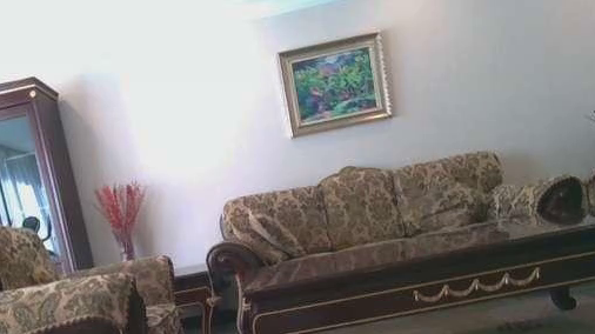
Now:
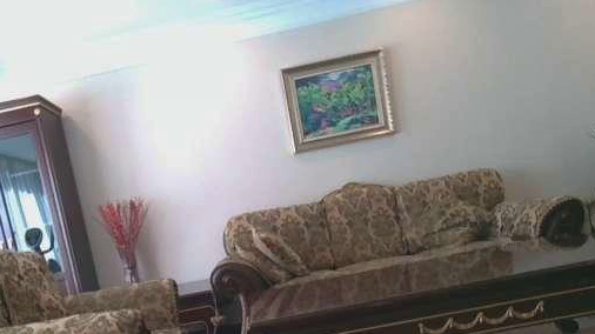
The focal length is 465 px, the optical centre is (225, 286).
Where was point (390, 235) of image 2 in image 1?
[388, 218]
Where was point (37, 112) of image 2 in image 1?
[32, 94]
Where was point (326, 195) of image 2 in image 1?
[323, 179]
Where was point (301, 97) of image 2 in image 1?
[298, 80]
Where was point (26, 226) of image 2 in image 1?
[22, 210]
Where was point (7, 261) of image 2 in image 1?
[0, 234]
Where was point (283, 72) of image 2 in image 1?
[281, 55]
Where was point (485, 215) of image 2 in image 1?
[483, 198]
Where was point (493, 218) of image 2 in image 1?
[491, 200]
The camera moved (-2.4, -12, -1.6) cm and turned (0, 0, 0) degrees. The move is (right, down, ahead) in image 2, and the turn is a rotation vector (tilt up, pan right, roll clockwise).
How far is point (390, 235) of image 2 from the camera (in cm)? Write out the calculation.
Same point in image 1: (388, 218)
Lens distortion: small
Without the rotation = (388, 218) rotated by (0, 0, 0) degrees = (388, 218)
Parallax in y = 218 - 235 = -17 px
Pixels from centre = 218 - 286 = -68 px
Depth = (focal length * move down - pixels from centre * move ahead) / parallax = (465 * (-12) - (-68) * (-1.6)) / (-17) = (-5580 - 108.8) / (-17) = -5688.8 / (-17) = 334.6 cm
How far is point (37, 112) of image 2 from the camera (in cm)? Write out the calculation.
Same point in image 1: (32, 94)
Lens distortion: small
Without the rotation = (32, 94) rotated by (0, 0, 0) degrees = (32, 94)
Parallax in y = 94 - 112 = -18 px
Pixels from centre = 94 - 286 = -192 px
Depth = (focal length * move down - pixels from centre * move ahead) / parallax = (465 * (-12) - (-192) * (-1.6)) / (-18) = (-5580 - 307.2) / (-18) = -5887.2 / (-18) = 327.1 cm
